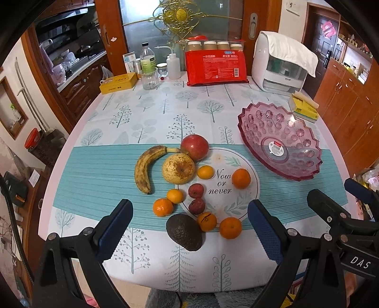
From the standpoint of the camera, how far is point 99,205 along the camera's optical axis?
0.305m

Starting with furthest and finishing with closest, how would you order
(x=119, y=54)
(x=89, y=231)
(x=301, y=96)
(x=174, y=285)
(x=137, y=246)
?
1. (x=119, y=54)
2. (x=301, y=96)
3. (x=137, y=246)
4. (x=174, y=285)
5. (x=89, y=231)

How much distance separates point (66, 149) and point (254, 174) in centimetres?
64.1

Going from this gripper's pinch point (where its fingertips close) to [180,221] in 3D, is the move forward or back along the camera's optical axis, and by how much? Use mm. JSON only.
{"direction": "forward", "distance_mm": 109}

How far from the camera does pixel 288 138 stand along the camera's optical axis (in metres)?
0.390

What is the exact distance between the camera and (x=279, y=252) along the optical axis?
0.057 m

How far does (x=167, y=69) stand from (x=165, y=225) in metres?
0.643

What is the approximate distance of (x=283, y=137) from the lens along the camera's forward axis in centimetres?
39.9

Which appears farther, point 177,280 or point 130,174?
point 130,174

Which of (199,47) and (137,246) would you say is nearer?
(137,246)

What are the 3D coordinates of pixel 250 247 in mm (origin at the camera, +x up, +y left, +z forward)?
(-183, -132, 249)

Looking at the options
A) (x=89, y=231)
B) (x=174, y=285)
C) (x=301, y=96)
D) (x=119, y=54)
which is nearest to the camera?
(x=89, y=231)

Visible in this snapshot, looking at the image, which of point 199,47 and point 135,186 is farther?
point 199,47

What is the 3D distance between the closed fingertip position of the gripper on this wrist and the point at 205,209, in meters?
0.189

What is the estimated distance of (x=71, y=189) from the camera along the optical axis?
0.327 m

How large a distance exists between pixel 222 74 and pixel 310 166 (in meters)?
0.493

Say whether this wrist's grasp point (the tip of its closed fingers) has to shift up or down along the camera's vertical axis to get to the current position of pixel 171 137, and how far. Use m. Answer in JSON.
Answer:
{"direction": "up", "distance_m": 0.100}

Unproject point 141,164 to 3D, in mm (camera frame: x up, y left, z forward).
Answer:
(-7, 113, 333)

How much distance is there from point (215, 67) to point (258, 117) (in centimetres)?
29.8

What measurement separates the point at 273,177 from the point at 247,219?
138 mm

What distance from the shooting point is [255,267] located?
22.3cm

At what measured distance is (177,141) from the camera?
1.329ft

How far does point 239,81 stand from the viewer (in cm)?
60.6

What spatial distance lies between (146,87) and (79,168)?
43.1 centimetres

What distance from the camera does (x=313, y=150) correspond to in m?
0.315

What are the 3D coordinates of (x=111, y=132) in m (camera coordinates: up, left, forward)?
(0.096, 0.261, 0.439)

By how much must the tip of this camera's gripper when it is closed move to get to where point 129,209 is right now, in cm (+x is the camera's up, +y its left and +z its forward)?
(-0.4, 4.7, -2.6)
